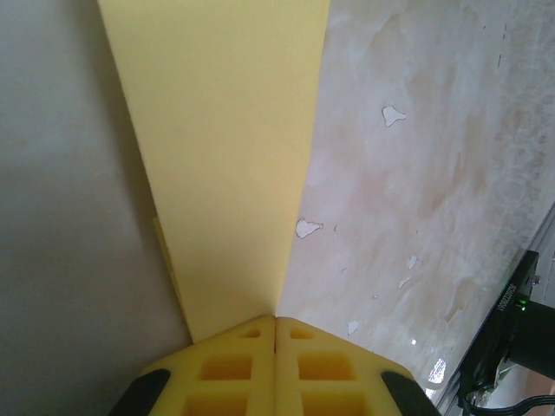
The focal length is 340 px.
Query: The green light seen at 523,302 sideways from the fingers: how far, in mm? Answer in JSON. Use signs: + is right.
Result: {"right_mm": 240}
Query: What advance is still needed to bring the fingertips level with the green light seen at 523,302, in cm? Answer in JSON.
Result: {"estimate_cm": 18.5}
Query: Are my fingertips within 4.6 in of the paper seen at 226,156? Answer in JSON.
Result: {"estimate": true}
